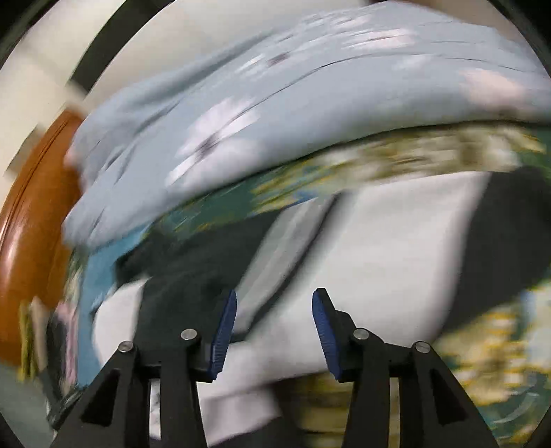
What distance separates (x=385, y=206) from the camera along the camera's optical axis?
0.623 feet

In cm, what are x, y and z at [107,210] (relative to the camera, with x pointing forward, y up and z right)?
(51.8, 5.1, -51.8)

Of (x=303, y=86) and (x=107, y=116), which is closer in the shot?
(x=303, y=86)

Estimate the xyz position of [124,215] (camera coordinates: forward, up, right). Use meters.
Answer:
(0.450, 0.027, -0.382)

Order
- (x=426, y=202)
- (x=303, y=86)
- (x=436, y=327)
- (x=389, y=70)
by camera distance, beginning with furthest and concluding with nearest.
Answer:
1. (x=303, y=86)
2. (x=389, y=70)
3. (x=426, y=202)
4. (x=436, y=327)

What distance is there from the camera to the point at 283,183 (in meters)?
0.272

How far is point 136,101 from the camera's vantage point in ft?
2.170

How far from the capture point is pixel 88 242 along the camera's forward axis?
559 mm

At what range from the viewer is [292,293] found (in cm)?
17.6

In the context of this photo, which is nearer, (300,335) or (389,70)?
(300,335)

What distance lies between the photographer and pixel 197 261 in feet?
0.802

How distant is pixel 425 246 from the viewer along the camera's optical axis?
0.154m

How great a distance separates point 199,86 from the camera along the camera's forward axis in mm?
654

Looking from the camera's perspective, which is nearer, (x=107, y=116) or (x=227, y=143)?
(x=227, y=143)

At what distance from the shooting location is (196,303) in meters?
0.213

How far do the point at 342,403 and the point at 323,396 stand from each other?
0.72 inches

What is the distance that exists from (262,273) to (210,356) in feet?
0.442

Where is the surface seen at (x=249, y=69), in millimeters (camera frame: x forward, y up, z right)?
(419, 372, -61)

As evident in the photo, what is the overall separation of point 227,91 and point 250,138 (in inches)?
8.62

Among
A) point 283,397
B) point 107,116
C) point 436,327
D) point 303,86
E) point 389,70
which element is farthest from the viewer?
point 107,116

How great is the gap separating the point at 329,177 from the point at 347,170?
23 millimetres

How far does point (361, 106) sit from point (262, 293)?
234 millimetres

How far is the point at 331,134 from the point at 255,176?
121 millimetres
